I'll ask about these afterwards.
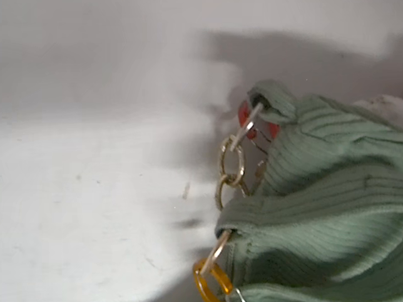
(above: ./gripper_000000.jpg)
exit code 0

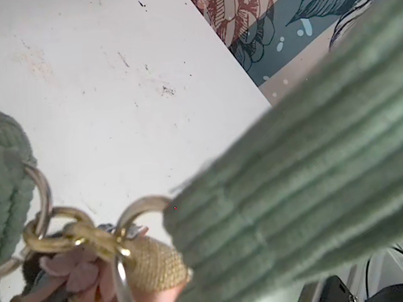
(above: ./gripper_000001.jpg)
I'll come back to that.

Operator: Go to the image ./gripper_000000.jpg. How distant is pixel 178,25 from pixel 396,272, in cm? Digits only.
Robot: 13.6
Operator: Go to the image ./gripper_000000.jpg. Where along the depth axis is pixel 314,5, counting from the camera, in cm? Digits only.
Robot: 21.7
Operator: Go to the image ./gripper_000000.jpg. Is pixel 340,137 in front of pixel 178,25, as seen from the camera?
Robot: yep
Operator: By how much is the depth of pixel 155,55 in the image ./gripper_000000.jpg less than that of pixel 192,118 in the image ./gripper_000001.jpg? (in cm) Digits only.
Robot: 34.6
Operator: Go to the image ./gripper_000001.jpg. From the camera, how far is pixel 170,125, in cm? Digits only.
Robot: 50.6
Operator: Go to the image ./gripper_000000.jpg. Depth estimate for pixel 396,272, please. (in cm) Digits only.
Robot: 17.9
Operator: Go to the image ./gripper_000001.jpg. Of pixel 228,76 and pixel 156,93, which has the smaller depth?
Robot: pixel 156,93
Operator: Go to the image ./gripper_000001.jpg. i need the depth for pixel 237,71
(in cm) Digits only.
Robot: 66.4
